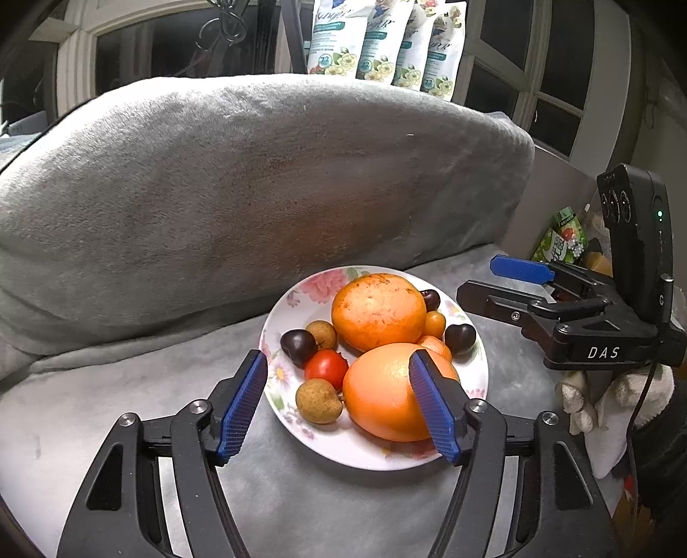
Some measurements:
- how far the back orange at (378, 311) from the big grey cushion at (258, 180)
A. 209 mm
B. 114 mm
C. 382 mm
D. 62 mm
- B
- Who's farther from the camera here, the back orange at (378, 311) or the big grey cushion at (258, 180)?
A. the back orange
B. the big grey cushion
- A
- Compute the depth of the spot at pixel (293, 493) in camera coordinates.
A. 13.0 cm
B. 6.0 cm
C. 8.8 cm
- A
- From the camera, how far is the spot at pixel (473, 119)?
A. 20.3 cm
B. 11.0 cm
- A
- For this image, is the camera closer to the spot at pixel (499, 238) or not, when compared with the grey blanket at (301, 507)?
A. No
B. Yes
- A
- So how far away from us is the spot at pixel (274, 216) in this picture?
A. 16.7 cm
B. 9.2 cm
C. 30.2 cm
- A
